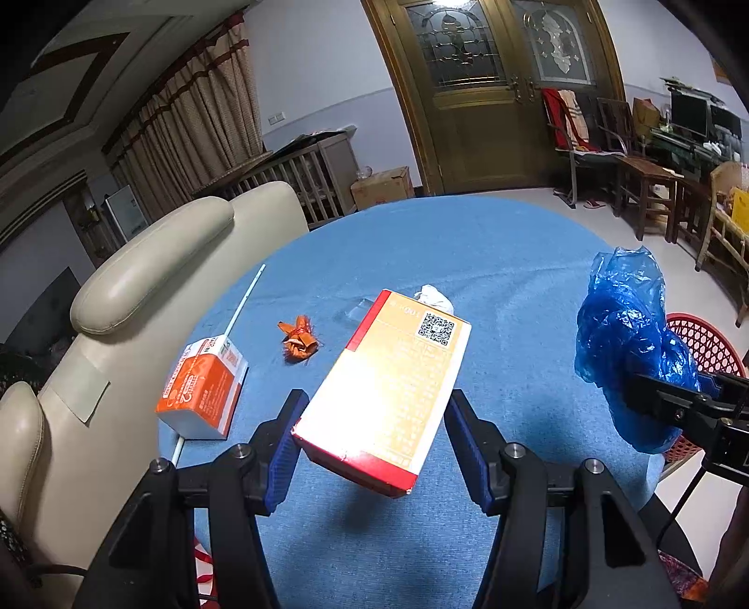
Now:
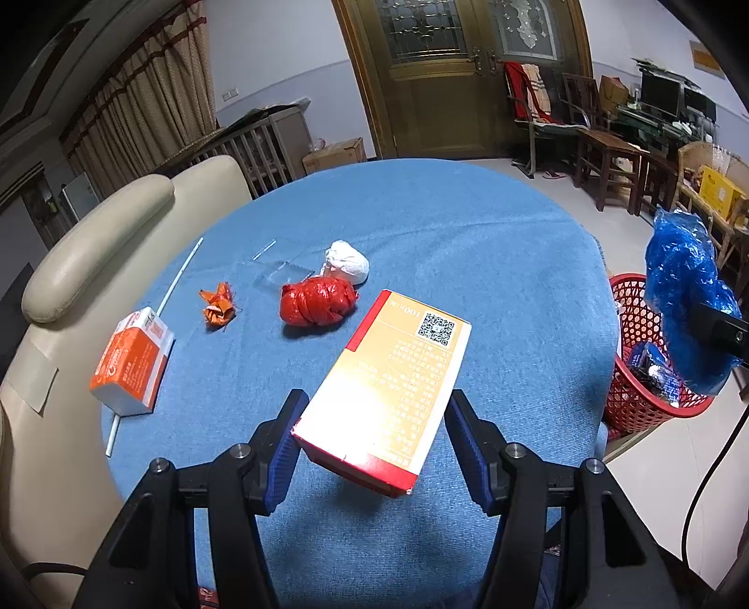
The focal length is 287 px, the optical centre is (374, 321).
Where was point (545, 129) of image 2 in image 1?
[585, 158]
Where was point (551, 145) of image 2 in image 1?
[592, 174]
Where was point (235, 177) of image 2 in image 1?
[292, 205]
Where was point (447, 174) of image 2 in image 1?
[509, 215]
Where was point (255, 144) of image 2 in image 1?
[303, 169]
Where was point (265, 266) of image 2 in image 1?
[345, 301]
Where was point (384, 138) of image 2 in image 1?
[430, 168]
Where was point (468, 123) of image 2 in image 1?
[511, 152]
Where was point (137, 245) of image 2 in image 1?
[197, 266]
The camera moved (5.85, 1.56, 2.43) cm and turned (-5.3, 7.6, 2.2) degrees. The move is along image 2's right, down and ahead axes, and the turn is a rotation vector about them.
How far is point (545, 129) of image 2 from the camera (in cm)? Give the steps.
In image 1: (585, 158)
Lens distortion: too large to triangulate
Depth by eye ≈ 142.0 cm
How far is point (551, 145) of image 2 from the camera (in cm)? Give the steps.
In image 1: (592, 174)
Lens distortion: too large to triangulate
Depth by eye ≈ 189.1 cm
